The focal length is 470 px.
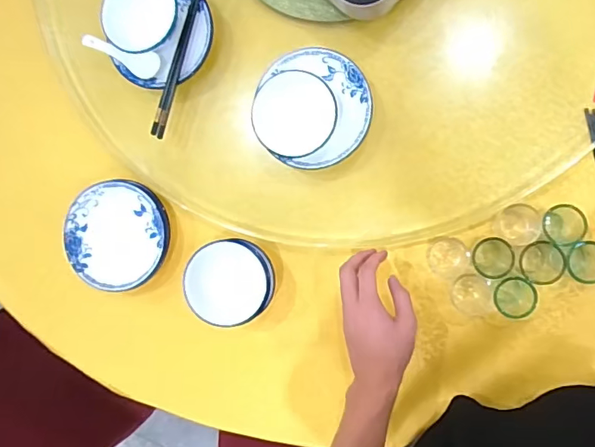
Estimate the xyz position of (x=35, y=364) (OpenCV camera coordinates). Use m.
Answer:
(-0.519, 0.278, 0.980)

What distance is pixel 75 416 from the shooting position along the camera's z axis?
98.9cm

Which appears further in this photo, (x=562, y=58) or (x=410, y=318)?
(x=562, y=58)

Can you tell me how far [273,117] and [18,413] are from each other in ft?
2.411

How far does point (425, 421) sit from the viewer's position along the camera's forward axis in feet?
2.138

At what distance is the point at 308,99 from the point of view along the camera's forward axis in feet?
2.070

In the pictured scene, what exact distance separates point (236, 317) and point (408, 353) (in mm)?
246

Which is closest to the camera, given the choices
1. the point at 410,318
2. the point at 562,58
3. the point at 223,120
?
the point at 410,318

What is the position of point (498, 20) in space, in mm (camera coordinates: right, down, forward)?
(273, -277, 615)

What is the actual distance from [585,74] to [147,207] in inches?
25.59

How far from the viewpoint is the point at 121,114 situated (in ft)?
2.419

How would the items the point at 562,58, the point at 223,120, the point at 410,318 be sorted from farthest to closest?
1. the point at 223,120
2. the point at 562,58
3. the point at 410,318

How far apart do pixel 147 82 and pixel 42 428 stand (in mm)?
694

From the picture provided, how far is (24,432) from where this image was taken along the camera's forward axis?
91.3 cm

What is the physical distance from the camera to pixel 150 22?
0.714 meters

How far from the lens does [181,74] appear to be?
68.7cm

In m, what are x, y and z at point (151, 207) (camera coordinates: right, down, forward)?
(-0.219, -0.024, 0.725)

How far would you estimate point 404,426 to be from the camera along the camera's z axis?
0.662 m

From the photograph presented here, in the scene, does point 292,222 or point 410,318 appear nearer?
point 410,318

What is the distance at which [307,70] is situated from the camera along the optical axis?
0.638 m

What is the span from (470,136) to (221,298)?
1.333 ft

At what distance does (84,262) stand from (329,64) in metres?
0.474
